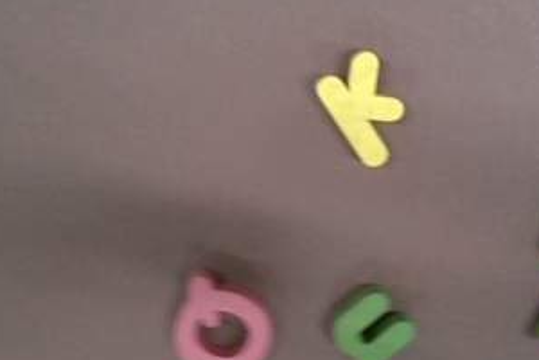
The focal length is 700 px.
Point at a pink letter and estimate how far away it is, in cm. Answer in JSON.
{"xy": [212, 299], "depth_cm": 23.5}
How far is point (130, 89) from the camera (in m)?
0.225
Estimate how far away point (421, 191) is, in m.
0.239
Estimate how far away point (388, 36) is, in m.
0.226
